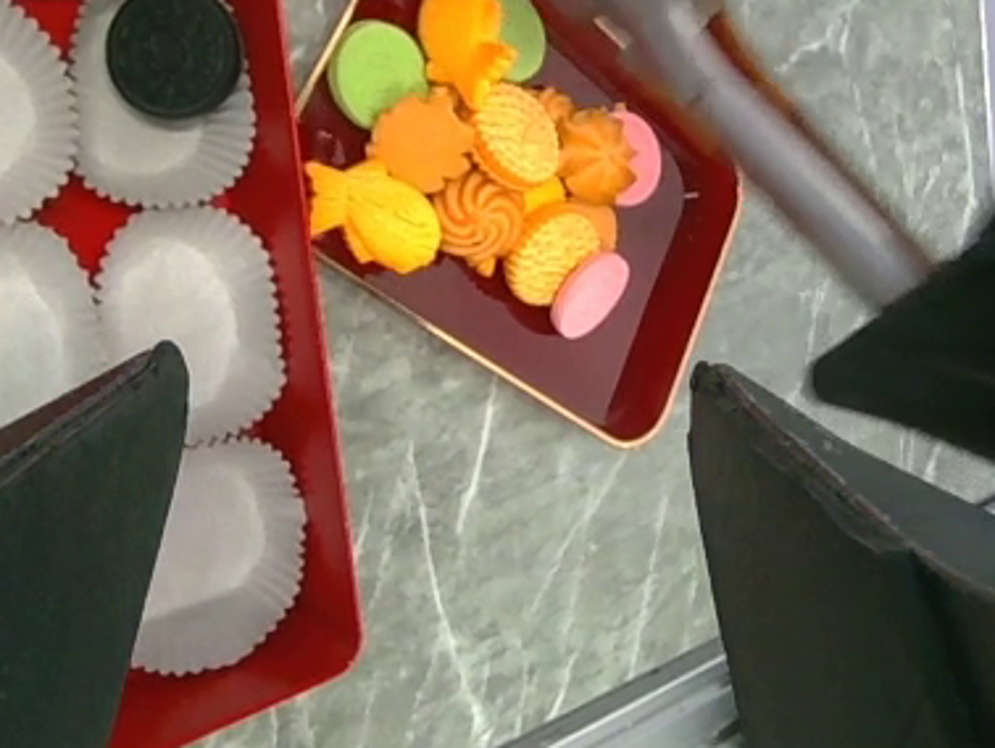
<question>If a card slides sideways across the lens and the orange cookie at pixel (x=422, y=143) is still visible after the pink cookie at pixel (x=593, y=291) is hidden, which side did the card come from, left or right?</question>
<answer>right</answer>
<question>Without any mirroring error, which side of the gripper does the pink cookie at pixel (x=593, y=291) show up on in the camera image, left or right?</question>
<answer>right</answer>
